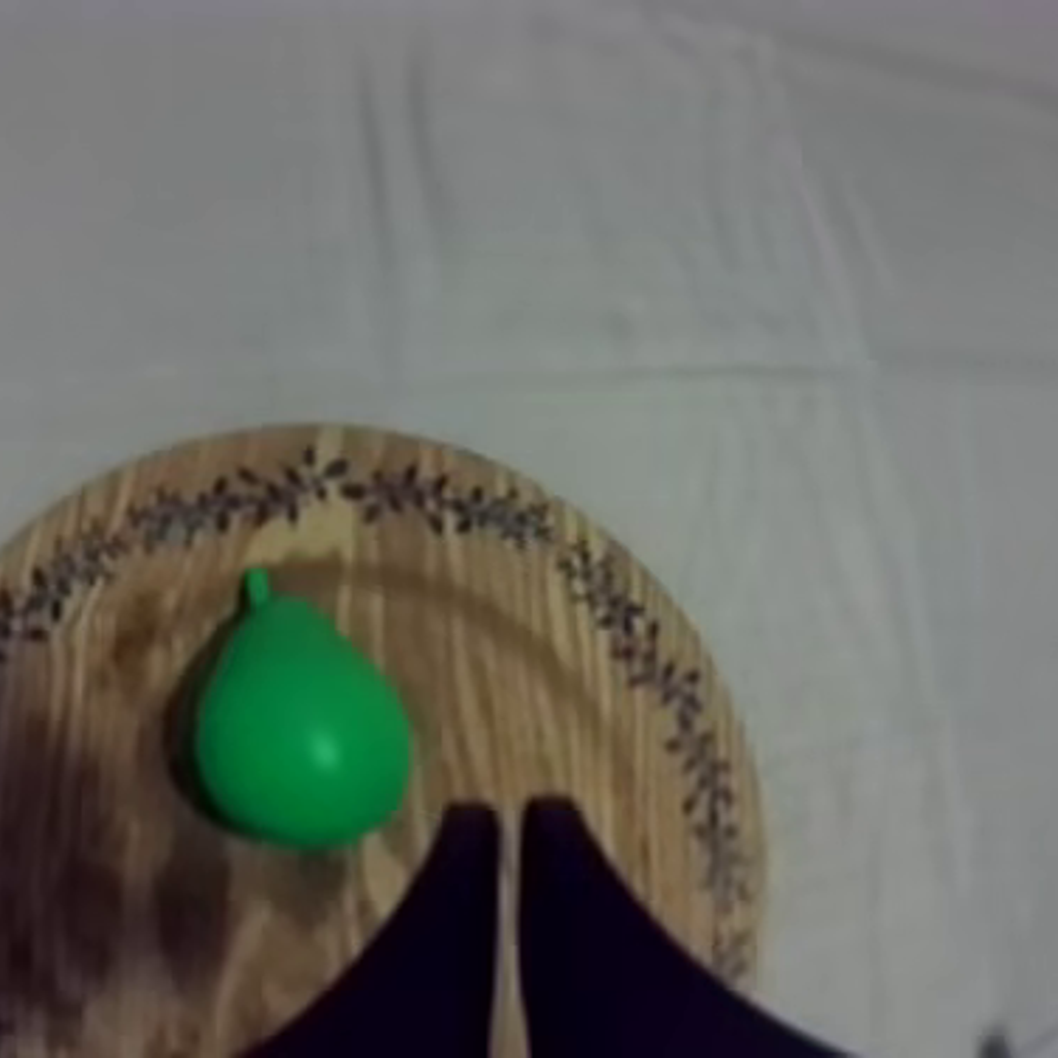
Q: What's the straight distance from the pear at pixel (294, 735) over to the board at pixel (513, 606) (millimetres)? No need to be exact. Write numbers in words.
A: One hundred nine millimetres.
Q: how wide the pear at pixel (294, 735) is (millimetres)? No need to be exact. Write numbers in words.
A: Seventy-three millimetres.
